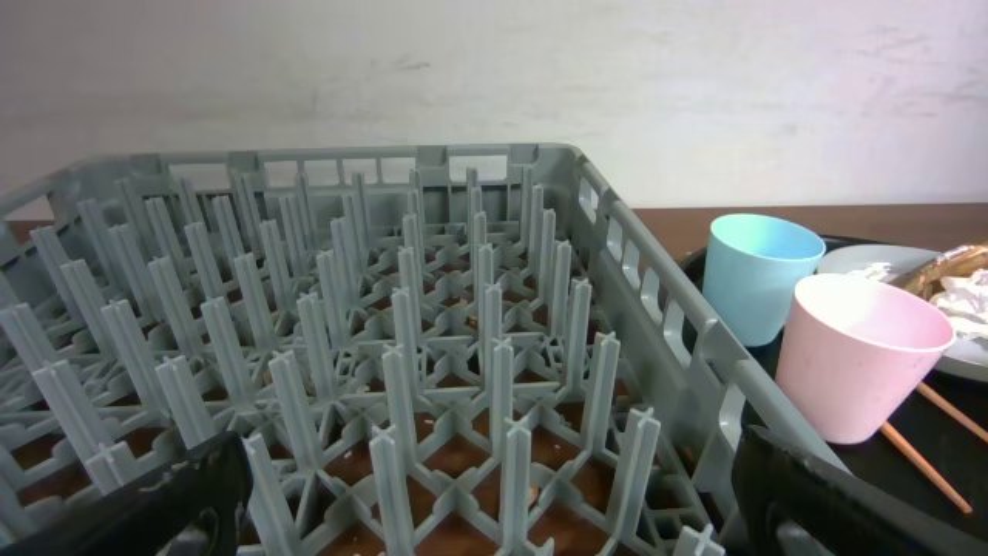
<question>Which way along the image's horizontal axis does the light blue cup located at [743, 260] need to go to meet the plate located at [962, 363]? Pick left or right.
1) right
2) left</question>
<answer>1</answer>
<question>Hey, the gripper's getting a bit close to the pink-white cup located at [862, 349] — which way should it scoot sideways to line up?
1) right
2) left</question>
<answer>1</answer>
<question>Measured from the light blue cup located at [743, 260], is the pink-white cup located at [862, 349] up or down in the camera frame?
1) down
2) up</question>
<answer>1</answer>
